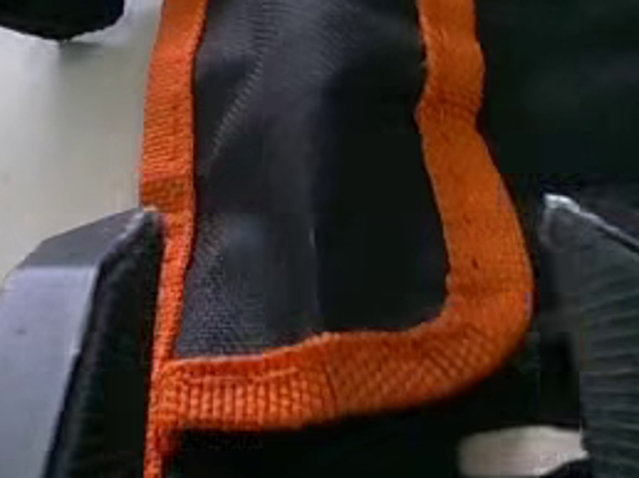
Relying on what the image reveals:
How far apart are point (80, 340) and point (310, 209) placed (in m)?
0.063

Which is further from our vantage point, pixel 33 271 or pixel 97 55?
pixel 97 55

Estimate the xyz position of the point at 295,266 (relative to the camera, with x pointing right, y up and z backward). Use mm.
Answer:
(-3, -3, -127)

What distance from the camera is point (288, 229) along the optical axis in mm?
131

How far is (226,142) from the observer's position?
0.495 feet

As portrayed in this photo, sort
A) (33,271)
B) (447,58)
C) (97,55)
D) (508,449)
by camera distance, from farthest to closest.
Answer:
(97,55) → (447,58) → (508,449) → (33,271)

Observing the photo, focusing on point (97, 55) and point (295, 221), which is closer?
point (295, 221)

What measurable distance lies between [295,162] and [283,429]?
0.123ft

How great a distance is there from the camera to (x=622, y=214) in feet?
0.303

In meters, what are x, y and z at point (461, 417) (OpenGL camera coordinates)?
(0.017, -0.021, -0.119)

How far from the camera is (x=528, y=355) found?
122 millimetres

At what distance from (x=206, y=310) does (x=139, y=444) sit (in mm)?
54

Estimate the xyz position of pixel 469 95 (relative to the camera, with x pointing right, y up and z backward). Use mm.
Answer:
(22, 22, -147)

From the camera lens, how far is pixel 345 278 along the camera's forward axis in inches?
4.88

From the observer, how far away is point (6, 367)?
68 mm

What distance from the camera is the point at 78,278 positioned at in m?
0.075

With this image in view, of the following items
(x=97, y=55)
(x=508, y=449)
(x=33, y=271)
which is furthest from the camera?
(x=97, y=55)

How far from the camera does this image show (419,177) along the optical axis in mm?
136

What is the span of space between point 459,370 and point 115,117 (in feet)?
0.299

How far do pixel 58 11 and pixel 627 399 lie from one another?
0.487 ft

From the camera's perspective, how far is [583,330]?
95mm

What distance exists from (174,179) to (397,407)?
0.195ft
